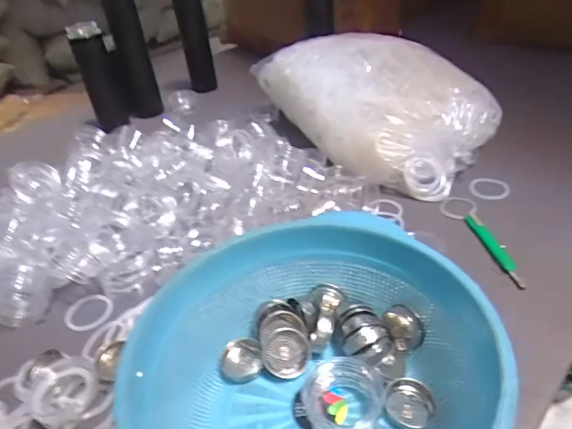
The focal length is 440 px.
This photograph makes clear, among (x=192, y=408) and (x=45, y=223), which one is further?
(x=45, y=223)

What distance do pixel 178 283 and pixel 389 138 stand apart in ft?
1.416

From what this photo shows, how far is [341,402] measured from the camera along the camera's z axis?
40.6 cm

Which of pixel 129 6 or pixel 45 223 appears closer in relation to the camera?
pixel 45 223

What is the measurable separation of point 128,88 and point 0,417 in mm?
760

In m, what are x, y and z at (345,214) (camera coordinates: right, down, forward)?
(0.060, 0.000, 0.446)

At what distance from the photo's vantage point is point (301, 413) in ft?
1.317

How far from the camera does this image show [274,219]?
2.040 ft

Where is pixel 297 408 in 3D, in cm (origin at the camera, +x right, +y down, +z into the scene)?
(1.0, 17.6, 40.5)

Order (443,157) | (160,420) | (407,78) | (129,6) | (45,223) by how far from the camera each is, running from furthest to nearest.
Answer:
(129,6)
(407,78)
(443,157)
(45,223)
(160,420)

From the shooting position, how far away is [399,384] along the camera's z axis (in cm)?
40.6

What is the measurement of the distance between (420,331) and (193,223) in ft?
1.329

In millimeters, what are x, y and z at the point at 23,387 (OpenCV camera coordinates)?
(-292, 192, 495)

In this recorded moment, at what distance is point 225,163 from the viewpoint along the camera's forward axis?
72.4 cm

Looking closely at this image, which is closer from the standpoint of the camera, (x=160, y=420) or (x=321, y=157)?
(x=160, y=420)

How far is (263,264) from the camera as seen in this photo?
46.5 centimetres

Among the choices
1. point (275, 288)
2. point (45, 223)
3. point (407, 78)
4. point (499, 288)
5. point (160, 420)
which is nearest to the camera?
point (160, 420)

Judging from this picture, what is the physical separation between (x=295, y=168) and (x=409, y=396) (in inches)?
16.05

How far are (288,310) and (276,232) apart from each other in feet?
0.272

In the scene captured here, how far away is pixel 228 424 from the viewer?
402 millimetres

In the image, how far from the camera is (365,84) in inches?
31.18

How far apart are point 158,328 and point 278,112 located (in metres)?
0.704

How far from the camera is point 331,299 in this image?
1.563 ft
